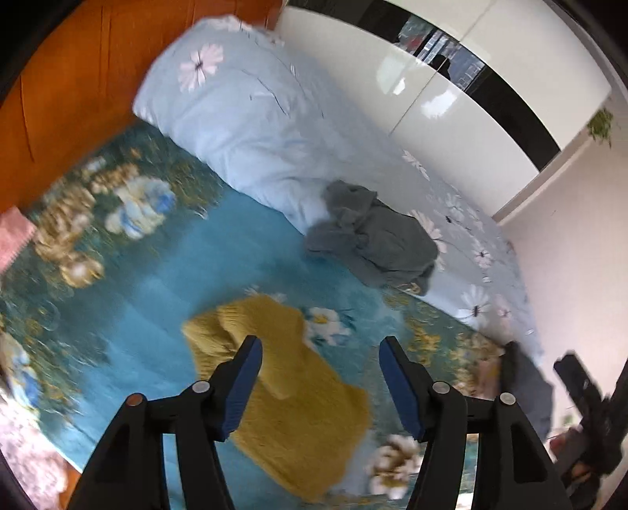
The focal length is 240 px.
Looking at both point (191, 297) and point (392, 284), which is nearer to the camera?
point (191, 297)

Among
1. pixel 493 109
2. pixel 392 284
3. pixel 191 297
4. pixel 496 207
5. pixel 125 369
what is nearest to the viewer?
pixel 125 369

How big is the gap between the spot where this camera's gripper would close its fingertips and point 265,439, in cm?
31.7

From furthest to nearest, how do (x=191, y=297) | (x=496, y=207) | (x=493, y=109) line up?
(x=496, y=207), (x=493, y=109), (x=191, y=297)

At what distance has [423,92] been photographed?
1005 millimetres

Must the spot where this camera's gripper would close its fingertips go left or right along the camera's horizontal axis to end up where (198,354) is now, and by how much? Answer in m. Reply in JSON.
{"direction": "left", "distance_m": 0.195}

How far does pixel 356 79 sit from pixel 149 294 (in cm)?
147.4

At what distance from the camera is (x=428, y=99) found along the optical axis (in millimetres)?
1025

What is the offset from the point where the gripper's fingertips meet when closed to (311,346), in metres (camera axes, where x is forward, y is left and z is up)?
(0.333, 0.008, -0.119)

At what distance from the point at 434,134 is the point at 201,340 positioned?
1.525m

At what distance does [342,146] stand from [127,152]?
67.4cm

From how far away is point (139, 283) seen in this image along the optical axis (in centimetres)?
37.3

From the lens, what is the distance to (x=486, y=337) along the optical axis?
713 millimetres

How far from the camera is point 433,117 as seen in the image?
1088 mm

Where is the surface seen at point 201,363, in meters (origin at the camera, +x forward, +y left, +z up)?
(0.348, 0.191, -0.157)

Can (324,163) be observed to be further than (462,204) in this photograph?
No

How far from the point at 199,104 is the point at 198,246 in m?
0.413

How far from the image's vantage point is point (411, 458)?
1.320 ft

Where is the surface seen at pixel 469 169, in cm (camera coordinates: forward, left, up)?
(120.0, -97.2, 63.2)

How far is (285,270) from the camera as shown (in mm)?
522

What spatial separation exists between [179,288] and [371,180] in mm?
639

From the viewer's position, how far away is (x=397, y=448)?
409mm

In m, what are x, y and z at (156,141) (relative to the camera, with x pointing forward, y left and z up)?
(0.521, 0.470, 0.377)

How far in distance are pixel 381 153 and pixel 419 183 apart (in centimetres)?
21.3

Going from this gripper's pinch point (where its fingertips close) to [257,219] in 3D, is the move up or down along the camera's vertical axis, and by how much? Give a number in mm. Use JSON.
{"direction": "up", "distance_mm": 154}

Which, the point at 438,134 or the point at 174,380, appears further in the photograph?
the point at 438,134

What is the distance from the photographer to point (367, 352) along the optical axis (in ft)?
1.659
